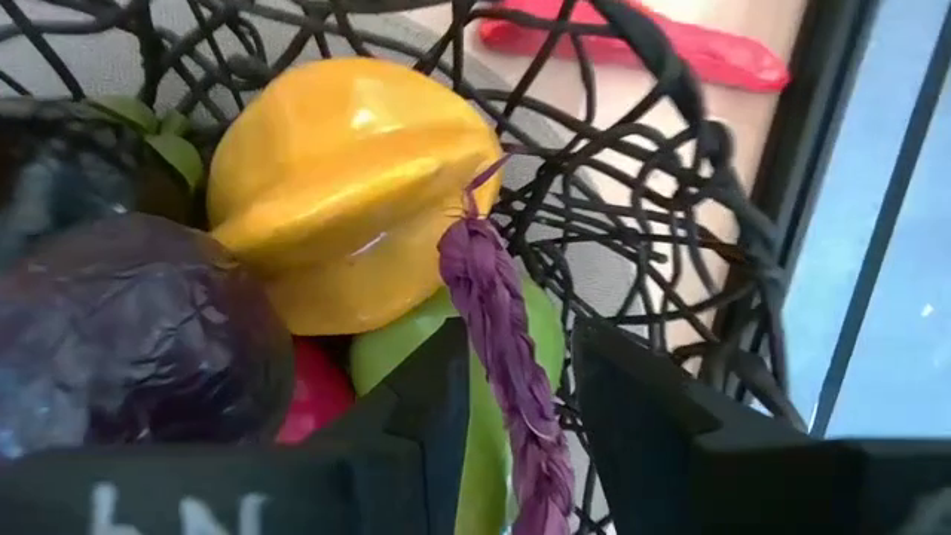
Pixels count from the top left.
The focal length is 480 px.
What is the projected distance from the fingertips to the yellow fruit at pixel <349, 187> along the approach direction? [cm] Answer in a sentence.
Only counting the approach direction, the yellow fruit at pixel <349, 187> is forward of the fingertip plane by 1.3cm.
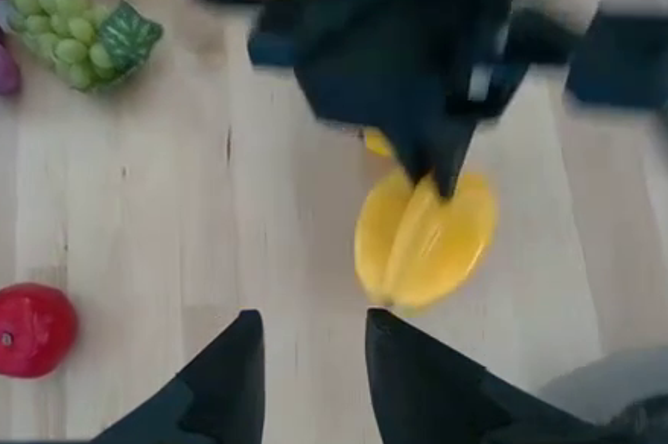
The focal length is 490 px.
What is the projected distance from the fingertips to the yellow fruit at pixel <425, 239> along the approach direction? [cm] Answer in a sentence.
Only counting the approach direction, the yellow fruit at pixel <425, 239> is forward of the fingertip plane by 16.3cm.
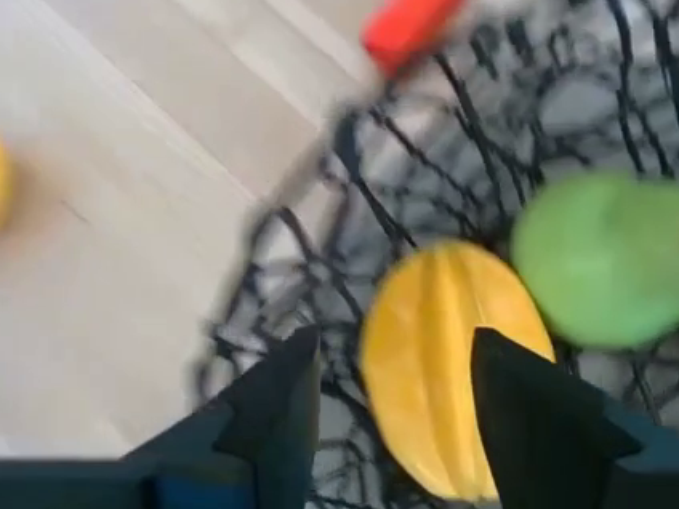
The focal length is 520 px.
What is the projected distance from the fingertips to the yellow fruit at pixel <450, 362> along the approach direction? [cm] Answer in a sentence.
Only counting the approach direction, the yellow fruit at pixel <450, 362> is forward of the fingertip plane by 6.1cm.
